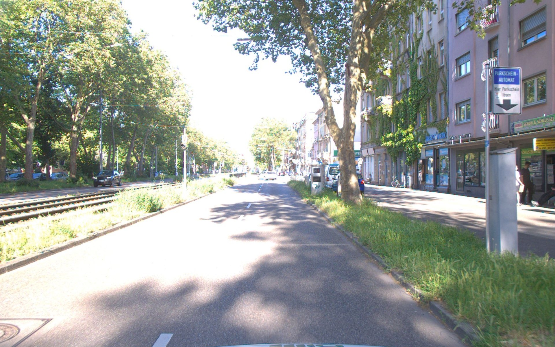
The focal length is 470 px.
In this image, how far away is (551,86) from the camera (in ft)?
68.2

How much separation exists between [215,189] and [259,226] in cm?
1827

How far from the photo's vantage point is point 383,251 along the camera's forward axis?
8.15 metres

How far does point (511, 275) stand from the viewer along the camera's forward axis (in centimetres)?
541

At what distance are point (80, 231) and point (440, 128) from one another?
29159mm

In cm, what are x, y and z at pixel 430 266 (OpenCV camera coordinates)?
(188, 115, 591)

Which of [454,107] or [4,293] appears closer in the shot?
[4,293]

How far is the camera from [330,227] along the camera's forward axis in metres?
13.3

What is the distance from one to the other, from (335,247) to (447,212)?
33.4 feet

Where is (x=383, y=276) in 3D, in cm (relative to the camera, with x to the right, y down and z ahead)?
(154, 153, 707)

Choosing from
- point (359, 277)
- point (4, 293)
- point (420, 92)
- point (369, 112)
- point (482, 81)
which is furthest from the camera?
point (369, 112)

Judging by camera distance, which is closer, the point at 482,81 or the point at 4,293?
the point at 4,293

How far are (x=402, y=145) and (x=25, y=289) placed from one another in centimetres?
3963

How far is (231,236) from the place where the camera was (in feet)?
36.9

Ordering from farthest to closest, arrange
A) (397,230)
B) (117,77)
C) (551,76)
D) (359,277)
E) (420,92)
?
(117,77) > (420,92) > (551,76) > (397,230) > (359,277)

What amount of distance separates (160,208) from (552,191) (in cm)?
1640

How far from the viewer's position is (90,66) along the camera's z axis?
3604cm

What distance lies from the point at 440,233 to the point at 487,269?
2.71 metres

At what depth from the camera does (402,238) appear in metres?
8.52

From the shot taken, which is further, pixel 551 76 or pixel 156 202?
pixel 551 76

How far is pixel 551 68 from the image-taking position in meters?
20.8

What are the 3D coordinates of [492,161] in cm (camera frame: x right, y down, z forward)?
(335, -14, 742)

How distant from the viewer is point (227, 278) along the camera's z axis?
6.93m
